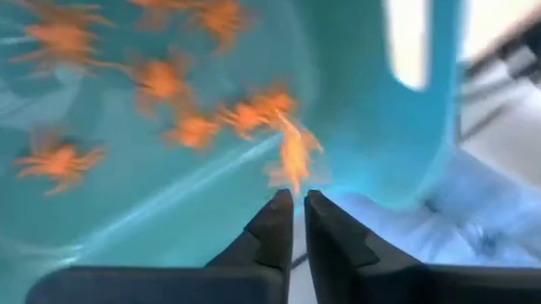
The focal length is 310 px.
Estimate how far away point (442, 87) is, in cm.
11.2
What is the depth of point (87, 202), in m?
0.151
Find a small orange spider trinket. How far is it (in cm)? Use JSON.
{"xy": [196, 130], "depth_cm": 15.7}
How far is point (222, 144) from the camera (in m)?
0.167
